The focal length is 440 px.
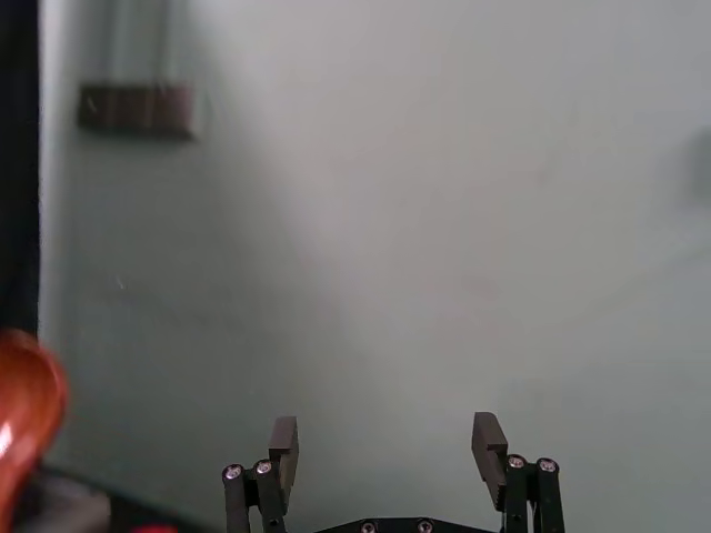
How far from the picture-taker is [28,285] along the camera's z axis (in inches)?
32.36

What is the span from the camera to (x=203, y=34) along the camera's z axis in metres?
0.79

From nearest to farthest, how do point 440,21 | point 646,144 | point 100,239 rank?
point 646,144, point 440,21, point 100,239

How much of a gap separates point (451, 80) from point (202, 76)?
449mm

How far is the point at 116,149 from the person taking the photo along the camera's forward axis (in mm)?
856

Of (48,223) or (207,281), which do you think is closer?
(207,281)

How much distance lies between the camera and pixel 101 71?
844mm

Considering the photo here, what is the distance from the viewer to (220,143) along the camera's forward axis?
2.590 ft

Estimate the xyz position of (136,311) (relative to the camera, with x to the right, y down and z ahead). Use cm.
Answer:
(-42.9, 8.7, 85.6)

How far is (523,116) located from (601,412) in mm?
441

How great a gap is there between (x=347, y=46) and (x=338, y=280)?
38.7 centimetres

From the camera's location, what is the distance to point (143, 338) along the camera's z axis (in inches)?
33.49

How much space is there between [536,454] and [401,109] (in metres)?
0.56

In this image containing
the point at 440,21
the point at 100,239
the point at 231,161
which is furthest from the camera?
the point at 100,239

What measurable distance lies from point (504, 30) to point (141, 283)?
2.539ft

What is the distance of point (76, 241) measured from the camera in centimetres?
89.8

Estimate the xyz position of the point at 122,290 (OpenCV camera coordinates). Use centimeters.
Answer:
(-46.1, 4.6, 86.5)

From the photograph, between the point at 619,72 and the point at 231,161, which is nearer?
the point at 619,72

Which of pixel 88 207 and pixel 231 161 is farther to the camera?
pixel 88 207

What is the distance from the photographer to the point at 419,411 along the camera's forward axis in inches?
27.36

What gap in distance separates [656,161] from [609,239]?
118mm

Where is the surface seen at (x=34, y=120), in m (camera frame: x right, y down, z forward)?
(-0.604, -0.278, 0.819)

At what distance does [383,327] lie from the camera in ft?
2.33
